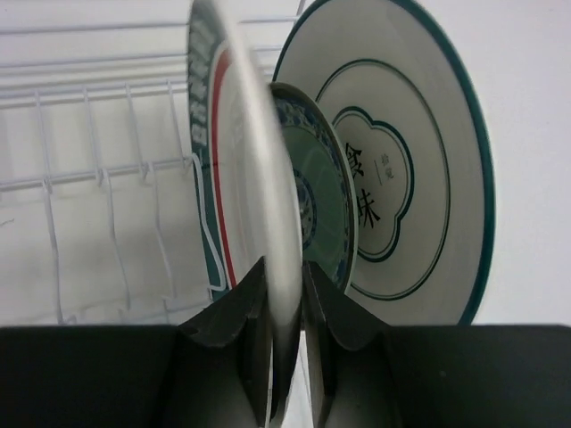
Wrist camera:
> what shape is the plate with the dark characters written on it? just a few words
round and flat
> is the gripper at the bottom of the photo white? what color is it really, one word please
black
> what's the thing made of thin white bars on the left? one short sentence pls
it's a white wire dish rack.
> In this picture, how far from the camera is the point at (462, 54)? [millimeters]
Approx. 364mm
